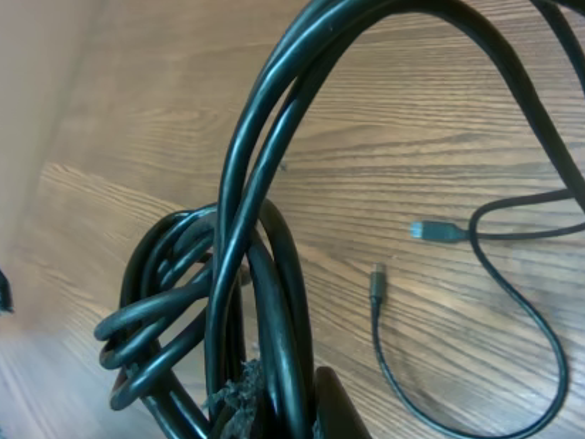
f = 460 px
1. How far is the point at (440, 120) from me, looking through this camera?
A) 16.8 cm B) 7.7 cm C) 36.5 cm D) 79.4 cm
C) 36.5 cm
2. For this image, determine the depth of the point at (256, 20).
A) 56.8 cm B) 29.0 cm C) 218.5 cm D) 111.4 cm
A) 56.8 cm
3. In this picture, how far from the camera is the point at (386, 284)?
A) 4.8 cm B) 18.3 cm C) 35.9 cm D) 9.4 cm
C) 35.9 cm
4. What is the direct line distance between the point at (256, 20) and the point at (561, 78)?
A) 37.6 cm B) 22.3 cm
A) 37.6 cm
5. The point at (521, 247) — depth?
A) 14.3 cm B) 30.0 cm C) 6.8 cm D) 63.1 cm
B) 30.0 cm
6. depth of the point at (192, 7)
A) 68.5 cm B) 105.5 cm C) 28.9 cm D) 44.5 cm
A) 68.5 cm
